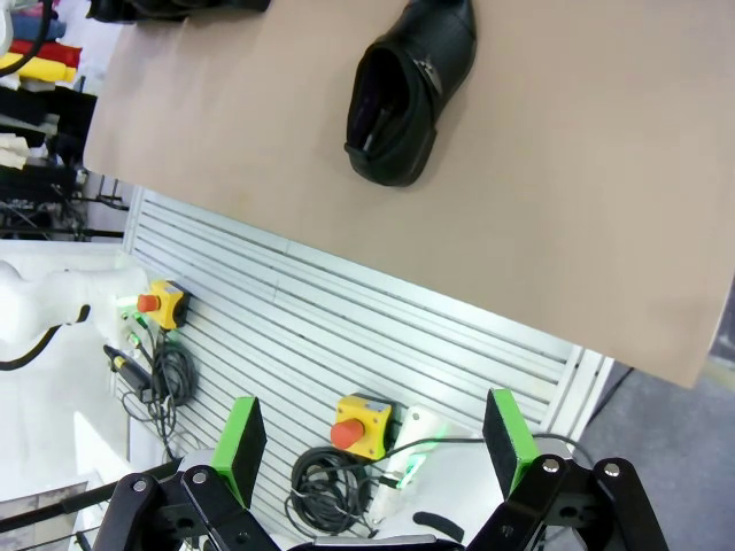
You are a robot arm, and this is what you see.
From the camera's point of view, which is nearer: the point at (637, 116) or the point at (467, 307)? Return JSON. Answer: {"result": "point at (637, 116)"}
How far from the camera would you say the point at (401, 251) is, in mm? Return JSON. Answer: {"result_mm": 460}
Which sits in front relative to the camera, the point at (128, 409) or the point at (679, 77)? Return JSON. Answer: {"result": "point at (679, 77)"}
